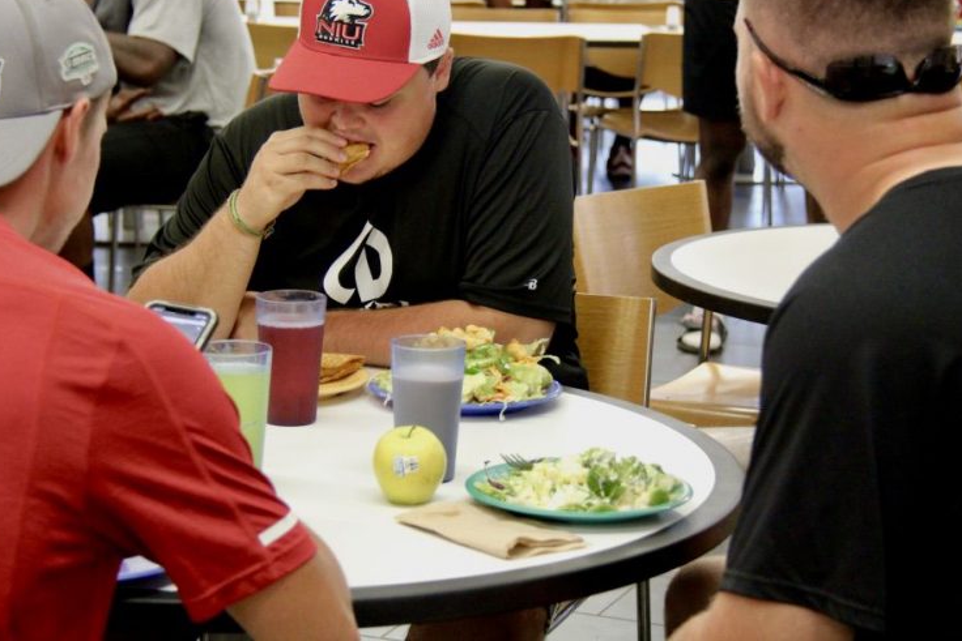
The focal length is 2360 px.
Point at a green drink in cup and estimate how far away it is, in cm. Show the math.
Pixel: (245, 385)
Endpoints: (233, 340), (262, 465)
Span in the image = √((262 - 233)² + (465 - 340)²) = 128 px
Actual span ≈ 13.3 cm
Distance = focal length × actual span / span in the image = 2360 × 13.3 / 128 = 245.2 cm
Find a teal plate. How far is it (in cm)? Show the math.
Pixel: (567, 515)
Endpoints: (468, 491), (685, 501)
Span in the image = √((685 - 468)² + (501 - 491)²) = 217 px
Actual span ≈ 21.1 cm
Distance = focal length × actual span / span in the image = 2360 × 21.1 / 217 = 229.5 cm
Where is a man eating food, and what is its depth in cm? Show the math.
Pixel: (383, 179)
Endpoints: (195, 175), (571, 187)
Span in the image = √((571 - 195)² + (187 - 175)²) = 376 px
Actual span ≈ 48.8 cm
Distance = focal length × actual span / span in the image = 2360 × 48.8 / 376 = 306.3 cm
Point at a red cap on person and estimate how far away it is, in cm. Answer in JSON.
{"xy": [366, 26], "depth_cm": 299.9}
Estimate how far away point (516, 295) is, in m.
3.018
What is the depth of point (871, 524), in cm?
199.9
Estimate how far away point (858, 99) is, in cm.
217.0
